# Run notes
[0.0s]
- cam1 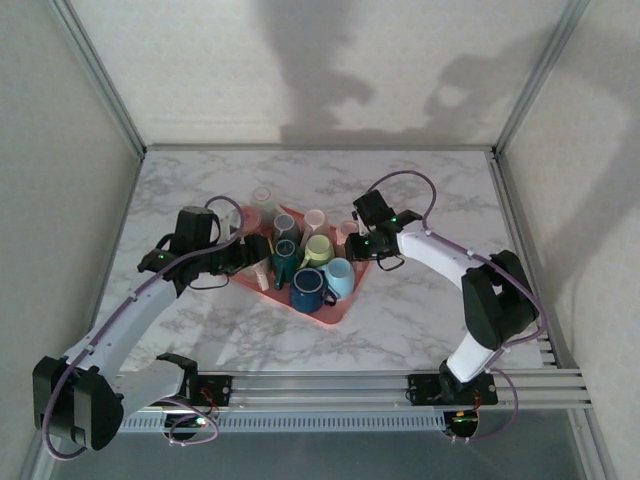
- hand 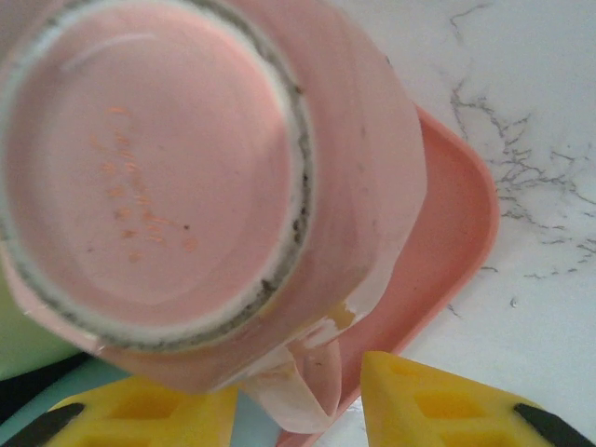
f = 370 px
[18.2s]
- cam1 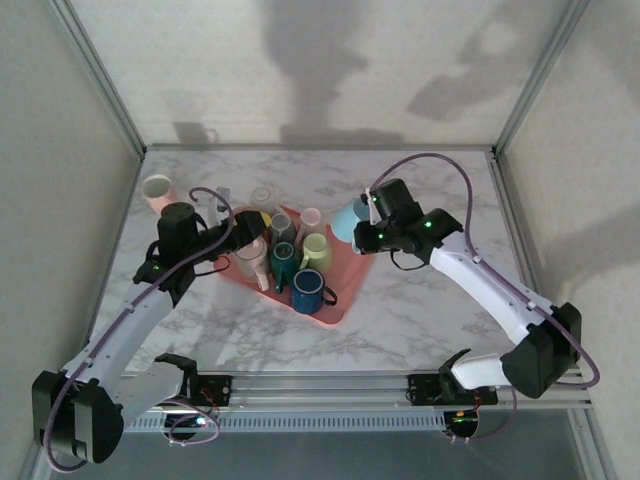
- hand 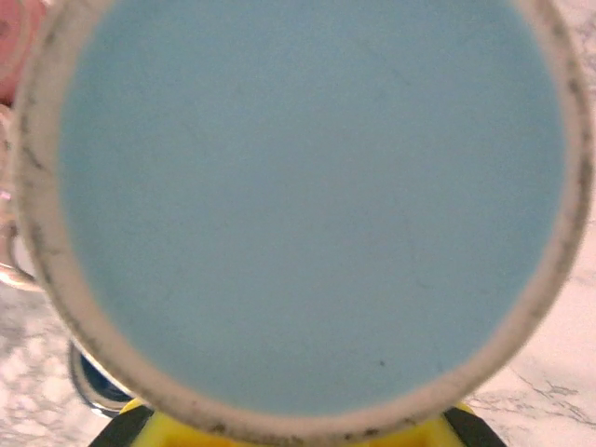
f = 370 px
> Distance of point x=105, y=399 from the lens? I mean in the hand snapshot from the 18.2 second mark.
roughly 21.1 centimetres
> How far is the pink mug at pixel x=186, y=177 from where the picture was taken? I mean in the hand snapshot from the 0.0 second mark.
roughly 4.6 centimetres
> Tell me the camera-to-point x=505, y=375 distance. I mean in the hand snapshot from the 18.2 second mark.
roughly 24.6 centimetres
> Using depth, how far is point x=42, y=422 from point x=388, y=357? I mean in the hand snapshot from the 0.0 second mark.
roughly 6.8 centimetres
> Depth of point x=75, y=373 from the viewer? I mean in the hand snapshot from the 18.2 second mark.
roughly 21.7 centimetres
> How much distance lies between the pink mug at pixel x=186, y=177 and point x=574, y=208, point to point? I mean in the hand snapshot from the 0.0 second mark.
roughly 15.0 centimetres
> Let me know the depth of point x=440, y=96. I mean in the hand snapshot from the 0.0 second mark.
roughly 14.4 centimetres
